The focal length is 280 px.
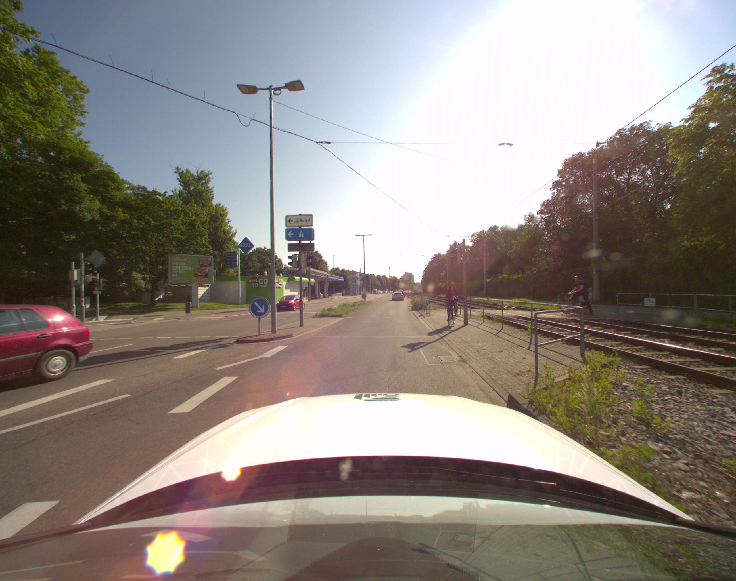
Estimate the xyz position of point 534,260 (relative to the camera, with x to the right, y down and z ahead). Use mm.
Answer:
(29028, -5067, 49573)

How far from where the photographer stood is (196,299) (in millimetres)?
28263

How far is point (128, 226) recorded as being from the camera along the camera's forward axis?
24.2m

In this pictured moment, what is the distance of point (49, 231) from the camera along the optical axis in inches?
806

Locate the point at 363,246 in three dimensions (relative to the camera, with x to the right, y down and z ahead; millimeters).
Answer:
(-1192, -5346, 35327)

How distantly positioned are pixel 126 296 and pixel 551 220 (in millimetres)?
58252

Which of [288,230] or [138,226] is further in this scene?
[138,226]

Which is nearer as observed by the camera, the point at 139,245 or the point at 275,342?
the point at 275,342

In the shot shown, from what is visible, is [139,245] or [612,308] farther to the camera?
[139,245]

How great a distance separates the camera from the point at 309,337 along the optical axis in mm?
9073

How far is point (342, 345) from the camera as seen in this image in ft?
25.1

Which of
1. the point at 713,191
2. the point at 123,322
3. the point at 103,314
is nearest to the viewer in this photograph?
the point at 103,314

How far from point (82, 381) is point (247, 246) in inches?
1175

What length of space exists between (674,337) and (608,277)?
48.3 feet

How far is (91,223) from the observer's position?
21.9 meters

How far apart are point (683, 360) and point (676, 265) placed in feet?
46.2

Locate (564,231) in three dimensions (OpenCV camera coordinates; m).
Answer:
(25.91, -7.67, 37.26)

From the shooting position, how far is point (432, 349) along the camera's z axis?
7029 millimetres

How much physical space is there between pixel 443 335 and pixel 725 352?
630 cm

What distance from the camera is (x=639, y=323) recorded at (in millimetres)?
10665

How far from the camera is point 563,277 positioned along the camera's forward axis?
24994mm

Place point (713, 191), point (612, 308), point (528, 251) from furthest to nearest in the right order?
point (528, 251)
point (612, 308)
point (713, 191)

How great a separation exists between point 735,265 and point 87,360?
23.2 meters
